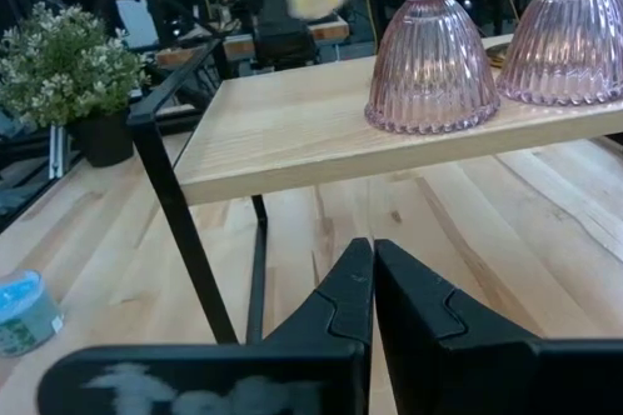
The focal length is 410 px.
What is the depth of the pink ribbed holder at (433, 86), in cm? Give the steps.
True size ≈ 4.9 cm
Edges: (379, 51), (484, 51)
Size in the image = 484 - 379 = 105 px
Distance from the camera = focal length × true size / size in the image = 410 × 4.9 / 105 = 19.1 cm
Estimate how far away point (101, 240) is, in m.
0.43
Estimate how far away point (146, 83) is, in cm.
61.5
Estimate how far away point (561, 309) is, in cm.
27.2
